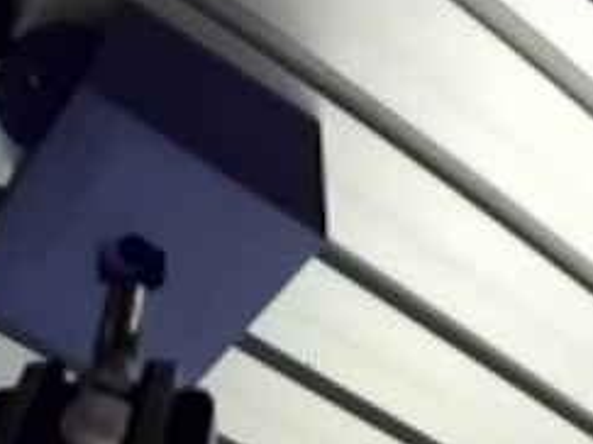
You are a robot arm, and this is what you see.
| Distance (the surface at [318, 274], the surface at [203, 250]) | 9.5 cm |
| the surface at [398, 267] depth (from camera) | 32.9 cm |
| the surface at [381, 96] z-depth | 29.6 cm |
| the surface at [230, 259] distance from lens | 24.4 cm |
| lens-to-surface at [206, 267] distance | 24.5 cm |
